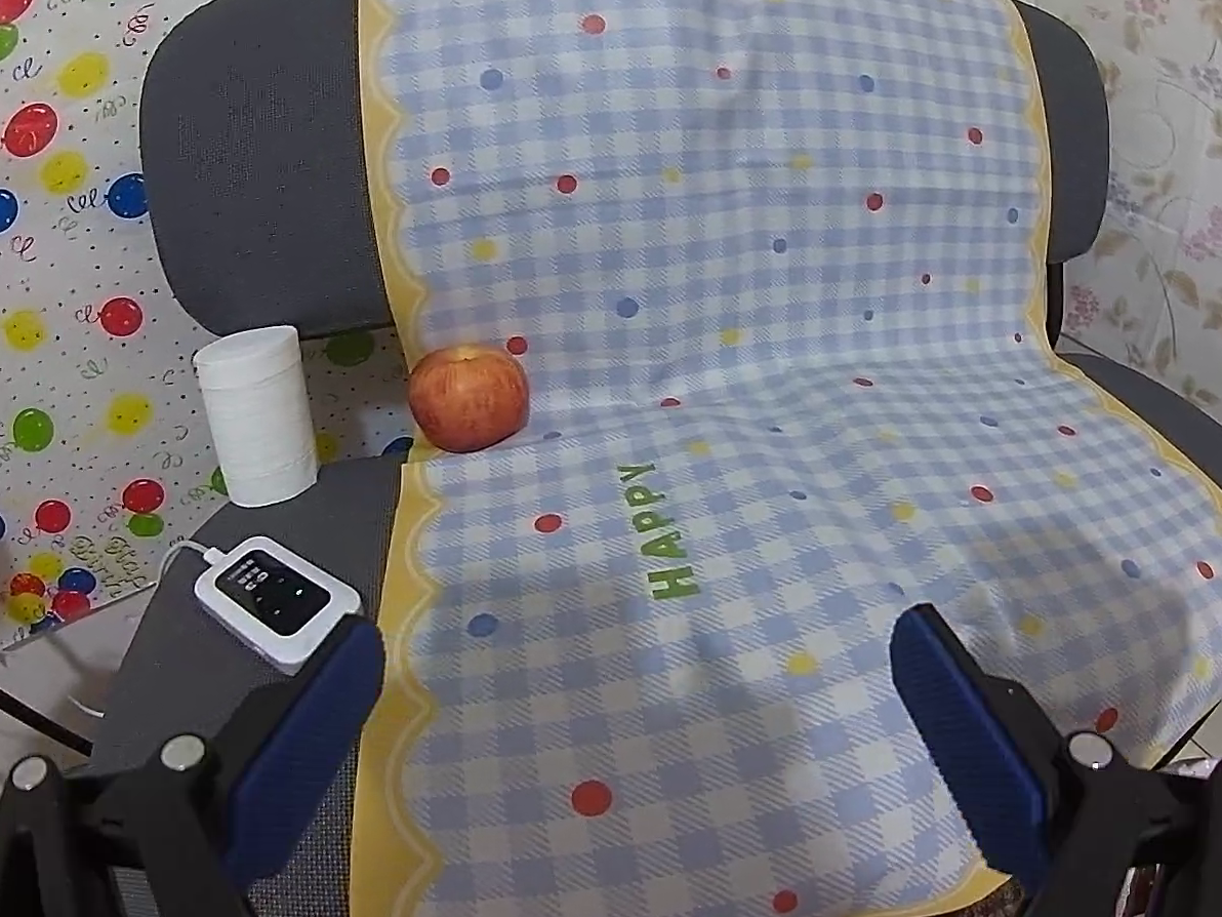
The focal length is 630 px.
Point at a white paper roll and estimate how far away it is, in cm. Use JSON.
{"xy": [253, 381], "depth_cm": 33.8}
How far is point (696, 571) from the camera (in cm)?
31.0
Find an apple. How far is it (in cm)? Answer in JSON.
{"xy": [470, 395], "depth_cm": 39.3}
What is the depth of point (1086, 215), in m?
0.489
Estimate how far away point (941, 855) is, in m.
0.200
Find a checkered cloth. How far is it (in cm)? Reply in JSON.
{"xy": [737, 196], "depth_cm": 42.9}
